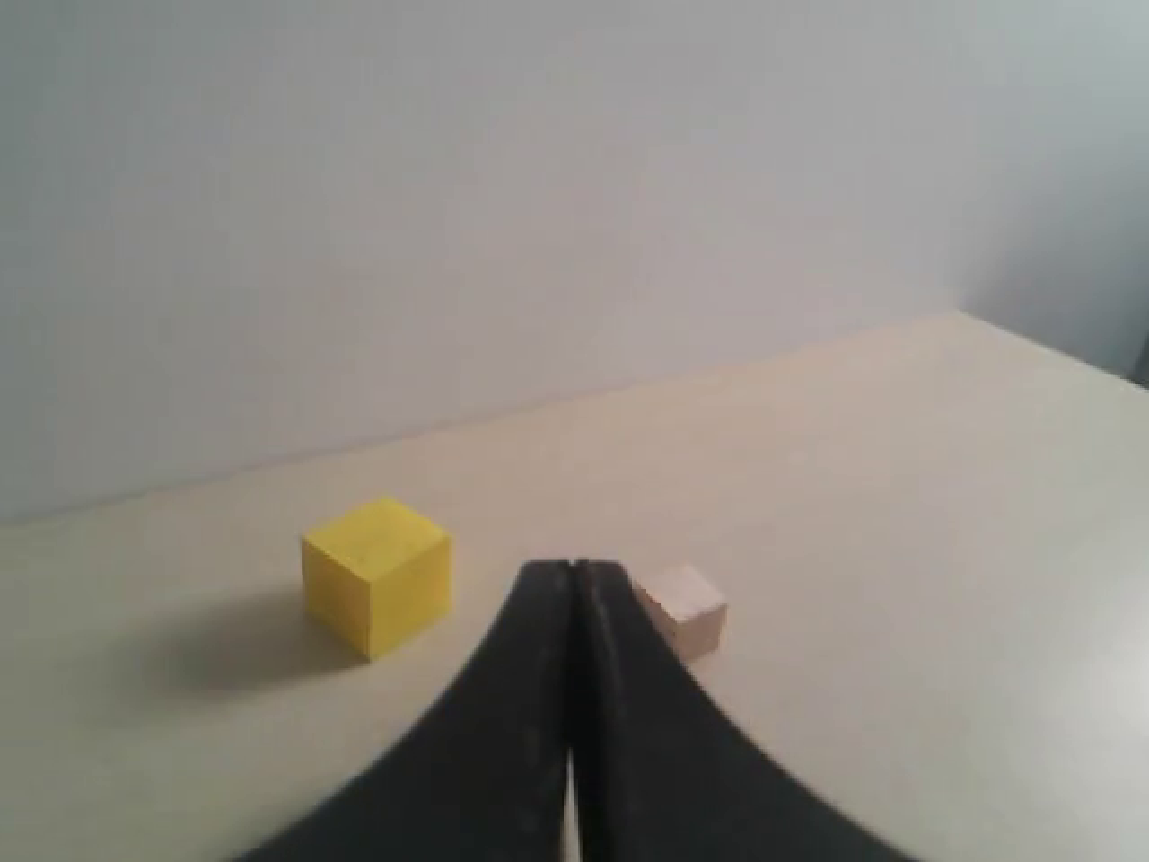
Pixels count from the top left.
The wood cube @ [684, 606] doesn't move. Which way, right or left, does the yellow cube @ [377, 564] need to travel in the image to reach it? right
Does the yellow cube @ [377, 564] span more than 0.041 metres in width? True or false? true
